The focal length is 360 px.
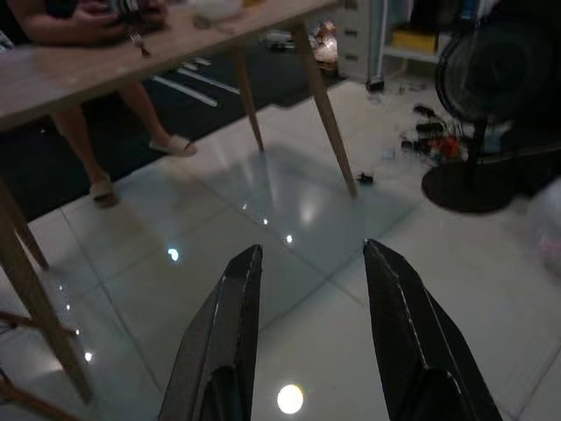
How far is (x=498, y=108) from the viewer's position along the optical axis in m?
1.059

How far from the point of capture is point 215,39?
751 millimetres

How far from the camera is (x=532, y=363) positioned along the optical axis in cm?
83.5

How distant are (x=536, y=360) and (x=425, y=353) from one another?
1008mm

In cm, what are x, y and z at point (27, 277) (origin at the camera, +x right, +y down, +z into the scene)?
(-53.5, 14.1, 74.1)

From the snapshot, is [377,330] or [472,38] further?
[472,38]

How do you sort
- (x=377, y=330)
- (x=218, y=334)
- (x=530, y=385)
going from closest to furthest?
(x=218, y=334) < (x=377, y=330) < (x=530, y=385)

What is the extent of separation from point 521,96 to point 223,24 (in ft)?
2.780

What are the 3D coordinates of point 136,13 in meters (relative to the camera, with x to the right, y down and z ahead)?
(-0.360, -0.478, 0.866)

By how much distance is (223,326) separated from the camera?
0.073 meters

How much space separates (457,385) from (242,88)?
1.520 metres

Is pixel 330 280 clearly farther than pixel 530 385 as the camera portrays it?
Yes

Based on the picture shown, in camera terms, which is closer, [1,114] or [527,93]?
[1,114]

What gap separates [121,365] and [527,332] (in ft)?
3.455

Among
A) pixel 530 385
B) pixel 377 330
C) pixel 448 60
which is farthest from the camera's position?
pixel 448 60

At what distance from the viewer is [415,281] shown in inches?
3.62

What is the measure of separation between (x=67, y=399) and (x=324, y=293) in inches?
28.76

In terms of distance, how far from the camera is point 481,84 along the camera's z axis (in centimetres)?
105.0

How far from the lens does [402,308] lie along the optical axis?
0.257ft

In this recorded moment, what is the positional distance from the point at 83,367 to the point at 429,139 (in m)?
1.519

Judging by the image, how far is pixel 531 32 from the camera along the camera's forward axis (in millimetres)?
956

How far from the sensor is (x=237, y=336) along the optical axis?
0.073m

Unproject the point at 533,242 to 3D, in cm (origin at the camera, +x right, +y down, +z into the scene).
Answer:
(75.9, 9.9, 108.7)
